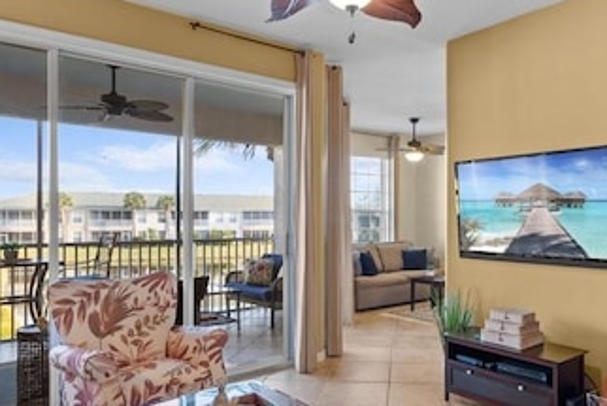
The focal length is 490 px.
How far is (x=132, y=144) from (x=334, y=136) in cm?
174

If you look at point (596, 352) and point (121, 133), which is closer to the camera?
point (596, 352)

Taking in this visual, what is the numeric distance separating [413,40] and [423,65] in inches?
28.6

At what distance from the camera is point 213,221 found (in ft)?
13.5

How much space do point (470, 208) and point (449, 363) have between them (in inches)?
45.7

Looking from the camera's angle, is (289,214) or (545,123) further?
(289,214)

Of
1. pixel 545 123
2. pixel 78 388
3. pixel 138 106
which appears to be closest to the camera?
pixel 78 388

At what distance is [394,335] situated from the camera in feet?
16.9

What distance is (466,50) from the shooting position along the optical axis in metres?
3.77

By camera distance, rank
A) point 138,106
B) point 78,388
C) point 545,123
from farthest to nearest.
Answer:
point 138,106, point 545,123, point 78,388

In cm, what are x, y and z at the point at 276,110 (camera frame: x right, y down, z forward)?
(-20, -80, 448)

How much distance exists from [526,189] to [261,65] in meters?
2.31

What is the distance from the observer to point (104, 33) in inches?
138

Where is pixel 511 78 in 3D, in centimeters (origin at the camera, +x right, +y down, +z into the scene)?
(151, -89, 342)

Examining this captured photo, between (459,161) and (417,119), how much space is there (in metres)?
3.42

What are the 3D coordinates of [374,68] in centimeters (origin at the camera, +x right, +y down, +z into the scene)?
(72, -129, 484)

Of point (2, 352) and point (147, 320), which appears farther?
point (2, 352)

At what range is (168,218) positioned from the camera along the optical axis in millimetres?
3864

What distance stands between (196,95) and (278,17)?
1713 millimetres

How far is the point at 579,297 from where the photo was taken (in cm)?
290

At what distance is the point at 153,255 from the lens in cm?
386

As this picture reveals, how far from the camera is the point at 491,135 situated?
3.56 meters

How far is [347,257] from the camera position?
605 centimetres
